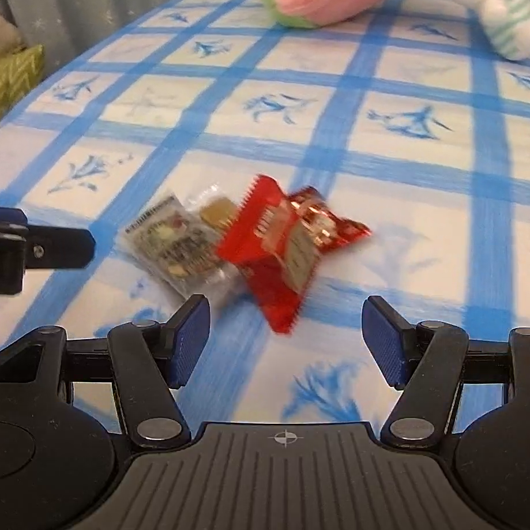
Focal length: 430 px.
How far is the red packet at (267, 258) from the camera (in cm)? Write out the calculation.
Physical size ≈ 3.7 cm
Endpoints: (244, 276), (307, 229)
Apparent size = √((307 - 244)² + (276 - 229)²) = 79 px
Distance = focal length · physical size / apparent size = 430 · 3.7 / 79 = 20.1 cm
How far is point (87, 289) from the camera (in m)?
0.236
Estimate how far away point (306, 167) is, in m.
0.297
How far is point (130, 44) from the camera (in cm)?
51.4
